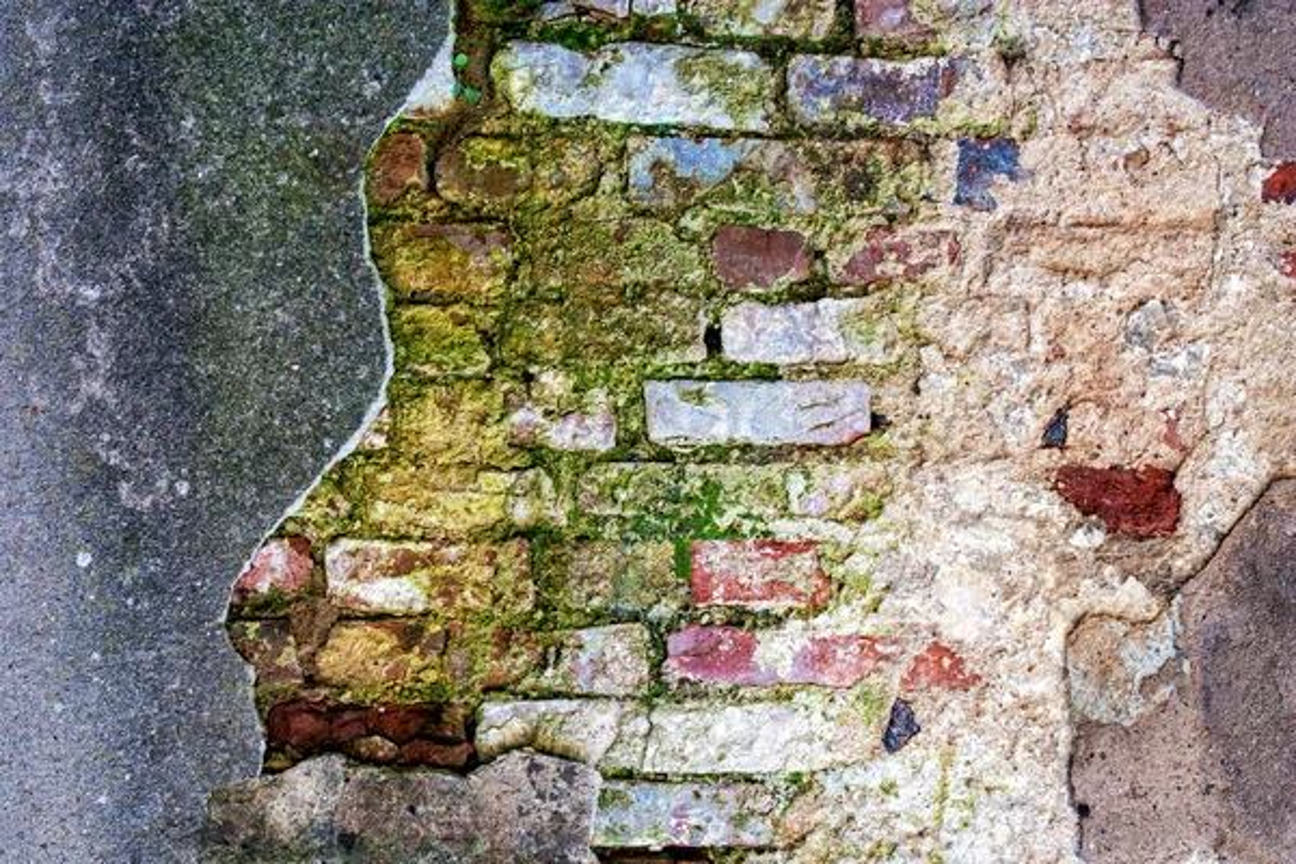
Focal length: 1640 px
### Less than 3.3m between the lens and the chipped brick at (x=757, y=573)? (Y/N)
Y

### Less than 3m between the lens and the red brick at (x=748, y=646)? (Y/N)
Y

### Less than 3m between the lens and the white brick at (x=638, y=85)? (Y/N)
Y

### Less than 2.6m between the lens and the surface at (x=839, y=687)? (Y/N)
Y

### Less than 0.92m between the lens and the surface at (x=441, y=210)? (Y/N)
N

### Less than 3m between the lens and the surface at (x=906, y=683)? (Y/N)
Y

